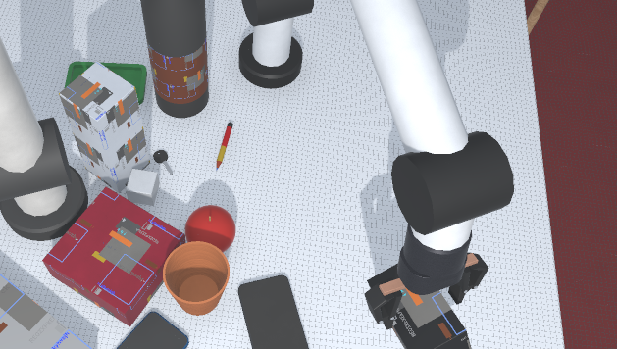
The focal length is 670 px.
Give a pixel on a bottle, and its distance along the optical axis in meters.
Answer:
(176, 35), 0.923 meters

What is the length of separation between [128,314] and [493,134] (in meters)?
0.657

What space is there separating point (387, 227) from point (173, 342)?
361 millimetres

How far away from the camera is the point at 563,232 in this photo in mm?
1820

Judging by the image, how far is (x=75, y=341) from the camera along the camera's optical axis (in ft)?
2.844

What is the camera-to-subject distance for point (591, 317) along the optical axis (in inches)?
67.31

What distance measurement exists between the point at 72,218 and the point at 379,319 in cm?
46.3

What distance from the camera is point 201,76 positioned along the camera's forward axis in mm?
1034

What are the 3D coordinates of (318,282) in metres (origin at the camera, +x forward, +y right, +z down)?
(0.980, 0.014, 0.157)

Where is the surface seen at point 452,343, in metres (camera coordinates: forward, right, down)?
(0.803, 0.169, 0.199)

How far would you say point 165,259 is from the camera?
2.985 feet

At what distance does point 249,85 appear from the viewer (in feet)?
3.747

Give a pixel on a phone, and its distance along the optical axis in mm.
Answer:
(276, 333), 928 mm

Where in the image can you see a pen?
(224, 144)

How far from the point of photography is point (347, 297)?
97.4 centimetres

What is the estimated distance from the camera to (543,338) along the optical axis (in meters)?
0.975

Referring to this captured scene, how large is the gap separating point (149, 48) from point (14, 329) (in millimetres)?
429

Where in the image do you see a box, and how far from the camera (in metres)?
(106,124), 0.871 metres
